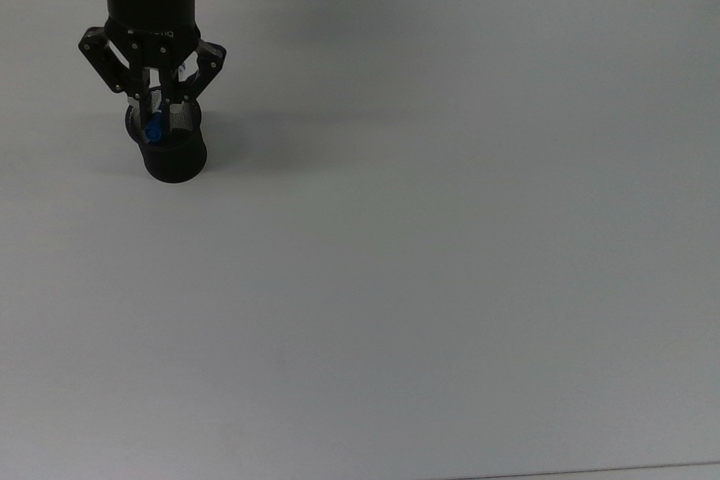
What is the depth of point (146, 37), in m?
0.627
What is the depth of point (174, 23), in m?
0.597
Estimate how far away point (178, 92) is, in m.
0.671
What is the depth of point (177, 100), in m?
0.677
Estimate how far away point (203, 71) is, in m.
0.647
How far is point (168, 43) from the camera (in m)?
0.630
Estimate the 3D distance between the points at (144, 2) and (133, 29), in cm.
2.9
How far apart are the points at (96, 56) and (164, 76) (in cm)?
6.4
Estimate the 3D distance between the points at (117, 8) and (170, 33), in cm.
5.3
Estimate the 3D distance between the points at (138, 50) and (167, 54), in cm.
2.6
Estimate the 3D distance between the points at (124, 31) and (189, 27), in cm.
5.9
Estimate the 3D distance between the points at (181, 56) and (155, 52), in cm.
2.3
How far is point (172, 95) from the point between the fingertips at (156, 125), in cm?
5.4
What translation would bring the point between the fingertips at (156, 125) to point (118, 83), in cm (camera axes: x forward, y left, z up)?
-4.6, 2.5, 3.5
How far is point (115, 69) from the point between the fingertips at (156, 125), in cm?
6.8
